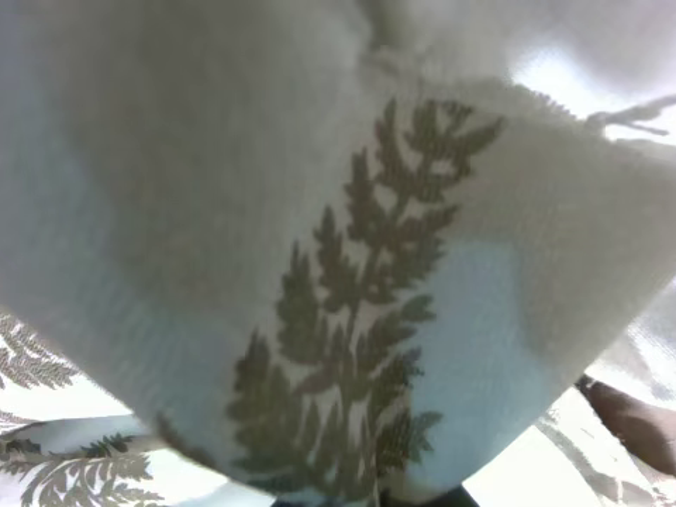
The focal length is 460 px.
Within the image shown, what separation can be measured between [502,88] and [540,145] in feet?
0.04

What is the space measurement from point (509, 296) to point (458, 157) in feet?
0.08

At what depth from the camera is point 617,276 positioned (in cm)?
7.0

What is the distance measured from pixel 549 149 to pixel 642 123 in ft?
0.04

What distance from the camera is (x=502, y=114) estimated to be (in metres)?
0.07

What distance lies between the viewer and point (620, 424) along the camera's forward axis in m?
0.11

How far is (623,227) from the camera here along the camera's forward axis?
0.07m

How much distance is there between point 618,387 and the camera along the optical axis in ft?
0.25

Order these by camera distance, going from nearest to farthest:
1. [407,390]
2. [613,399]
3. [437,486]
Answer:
[437,486] → [407,390] → [613,399]

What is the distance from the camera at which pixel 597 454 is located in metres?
0.11

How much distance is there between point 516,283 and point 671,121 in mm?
32

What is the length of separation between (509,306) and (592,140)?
29 millimetres

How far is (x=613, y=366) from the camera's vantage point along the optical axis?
7.6cm

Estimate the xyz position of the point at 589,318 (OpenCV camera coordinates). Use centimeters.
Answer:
(4.2, 1.1, 7.3)

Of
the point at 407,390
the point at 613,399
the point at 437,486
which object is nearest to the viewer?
the point at 437,486

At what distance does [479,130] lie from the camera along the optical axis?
69 mm

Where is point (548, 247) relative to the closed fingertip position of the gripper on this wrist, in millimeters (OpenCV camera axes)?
(26, -35, -23)

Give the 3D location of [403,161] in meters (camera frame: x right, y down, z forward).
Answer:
(0.011, -0.015, 0.073)

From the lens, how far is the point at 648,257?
0.07 meters

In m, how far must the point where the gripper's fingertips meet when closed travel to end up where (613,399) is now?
0.06

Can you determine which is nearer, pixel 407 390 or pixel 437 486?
pixel 437 486

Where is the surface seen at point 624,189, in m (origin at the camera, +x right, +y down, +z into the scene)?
(0.044, -0.010, 0.066)
